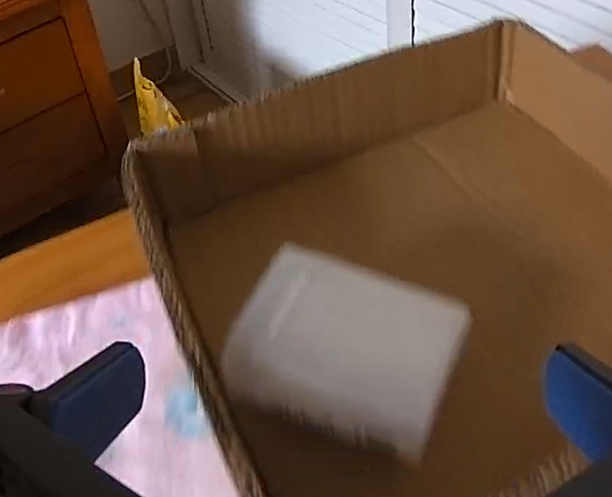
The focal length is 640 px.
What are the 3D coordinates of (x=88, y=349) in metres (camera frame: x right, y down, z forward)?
(-0.115, 0.054, 0.323)

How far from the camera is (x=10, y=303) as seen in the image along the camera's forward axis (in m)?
0.351

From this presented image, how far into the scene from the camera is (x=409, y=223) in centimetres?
34.6

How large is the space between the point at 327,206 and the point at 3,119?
817 millimetres

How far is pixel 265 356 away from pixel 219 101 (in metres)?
1.287

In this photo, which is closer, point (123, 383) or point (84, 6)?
point (123, 383)

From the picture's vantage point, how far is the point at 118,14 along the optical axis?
1.382 meters

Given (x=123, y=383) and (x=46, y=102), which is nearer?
(x=123, y=383)

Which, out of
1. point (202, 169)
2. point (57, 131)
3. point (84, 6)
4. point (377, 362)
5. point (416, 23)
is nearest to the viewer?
point (377, 362)

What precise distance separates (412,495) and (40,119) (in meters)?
0.972

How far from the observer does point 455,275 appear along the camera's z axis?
1.037ft

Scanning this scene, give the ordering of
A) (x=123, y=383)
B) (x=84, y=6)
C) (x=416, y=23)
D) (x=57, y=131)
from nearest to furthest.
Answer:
(x=123, y=383), (x=416, y=23), (x=84, y=6), (x=57, y=131)

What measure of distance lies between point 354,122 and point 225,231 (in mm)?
100

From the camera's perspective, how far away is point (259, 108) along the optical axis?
13.49 inches

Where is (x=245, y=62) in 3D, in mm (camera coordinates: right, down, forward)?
(-137, -408, 1368)

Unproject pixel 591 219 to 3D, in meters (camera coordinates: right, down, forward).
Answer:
(0.155, -0.014, 0.325)

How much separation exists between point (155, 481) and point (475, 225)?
0.209m

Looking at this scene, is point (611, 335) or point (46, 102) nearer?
point (611, 335)

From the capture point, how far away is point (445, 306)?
249 mm

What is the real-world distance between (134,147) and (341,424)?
18.0 cm

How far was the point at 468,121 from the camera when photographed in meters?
0.400

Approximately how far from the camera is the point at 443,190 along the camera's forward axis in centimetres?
35.9

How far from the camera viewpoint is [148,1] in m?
1.409
